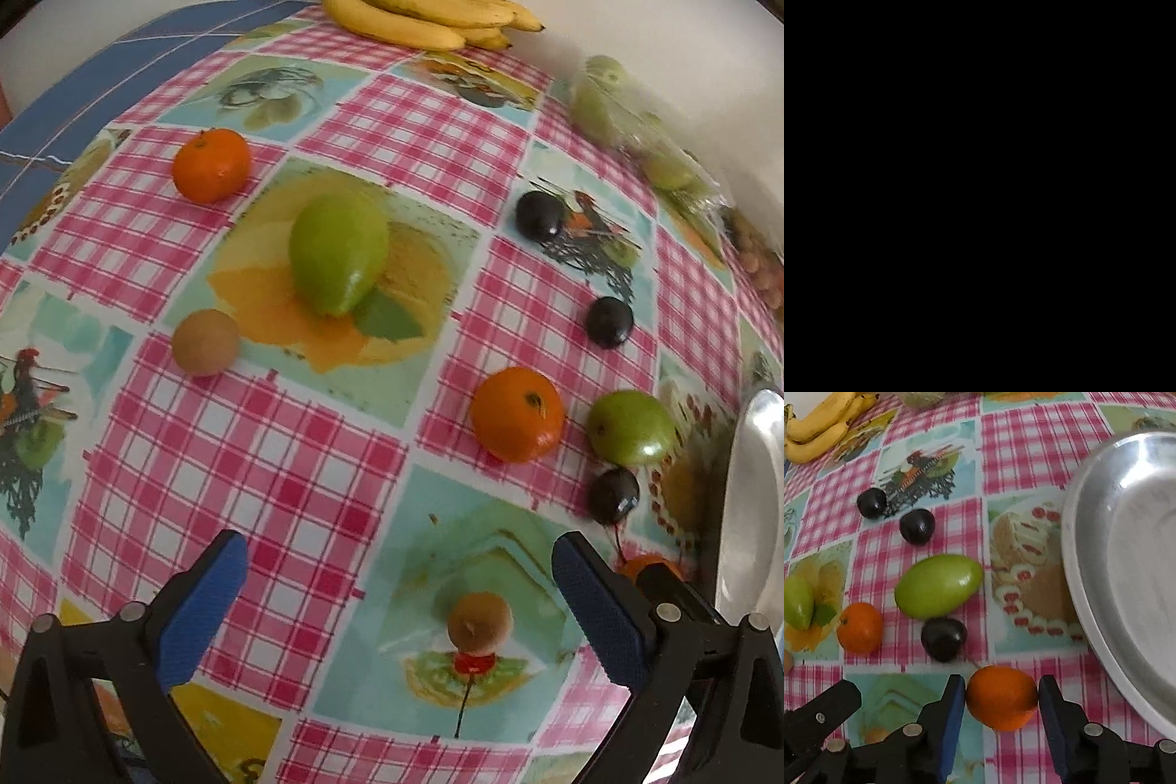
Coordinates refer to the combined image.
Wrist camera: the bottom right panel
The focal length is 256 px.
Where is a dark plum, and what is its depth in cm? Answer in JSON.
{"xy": [943, 638], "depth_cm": 14.6}
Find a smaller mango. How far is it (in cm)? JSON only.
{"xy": [797, 601], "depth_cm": 17.6}
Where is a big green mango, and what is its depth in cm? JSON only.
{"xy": [939, 585], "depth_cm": 14.2}
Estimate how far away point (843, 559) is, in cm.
20.6
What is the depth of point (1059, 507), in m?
0.170
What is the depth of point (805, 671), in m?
0.188
